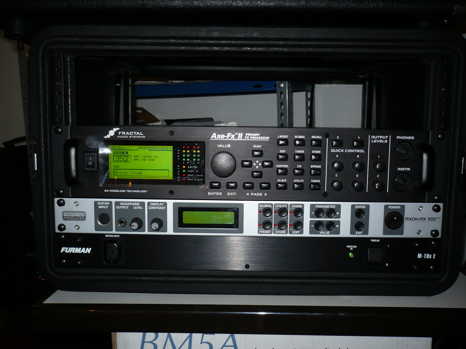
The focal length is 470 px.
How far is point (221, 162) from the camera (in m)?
0.559
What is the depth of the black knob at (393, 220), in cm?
58.4
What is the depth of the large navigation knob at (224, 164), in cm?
56.8
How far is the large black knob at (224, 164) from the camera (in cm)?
56.8
